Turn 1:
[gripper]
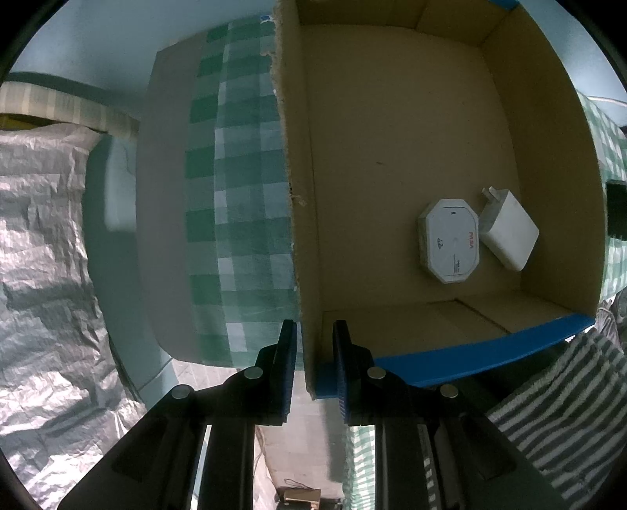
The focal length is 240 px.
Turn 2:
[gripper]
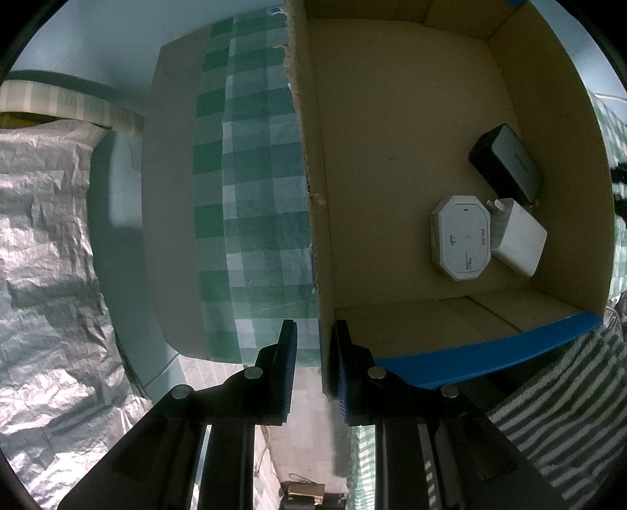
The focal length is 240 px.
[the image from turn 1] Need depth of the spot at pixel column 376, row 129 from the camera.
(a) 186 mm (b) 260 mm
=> (a)
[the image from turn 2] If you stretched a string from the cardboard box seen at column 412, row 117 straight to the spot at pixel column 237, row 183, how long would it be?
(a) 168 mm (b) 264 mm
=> (a)
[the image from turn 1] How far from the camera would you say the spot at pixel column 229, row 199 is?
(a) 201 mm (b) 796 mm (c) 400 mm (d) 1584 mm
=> (a)
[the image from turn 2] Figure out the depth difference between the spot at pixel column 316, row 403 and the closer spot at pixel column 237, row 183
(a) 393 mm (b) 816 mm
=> (b)
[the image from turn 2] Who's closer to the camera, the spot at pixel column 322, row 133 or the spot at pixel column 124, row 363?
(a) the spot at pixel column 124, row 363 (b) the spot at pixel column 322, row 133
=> (b)
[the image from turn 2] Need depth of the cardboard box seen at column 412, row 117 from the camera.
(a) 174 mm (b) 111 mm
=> (a)
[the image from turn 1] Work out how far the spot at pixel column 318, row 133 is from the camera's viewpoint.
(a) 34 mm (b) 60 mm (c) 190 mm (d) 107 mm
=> (c)
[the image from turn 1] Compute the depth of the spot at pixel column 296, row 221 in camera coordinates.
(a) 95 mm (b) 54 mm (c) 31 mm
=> (a)
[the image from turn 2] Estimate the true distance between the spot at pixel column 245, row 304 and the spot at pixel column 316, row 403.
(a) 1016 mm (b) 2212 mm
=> (a)
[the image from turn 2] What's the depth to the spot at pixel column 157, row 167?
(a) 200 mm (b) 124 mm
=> (a)
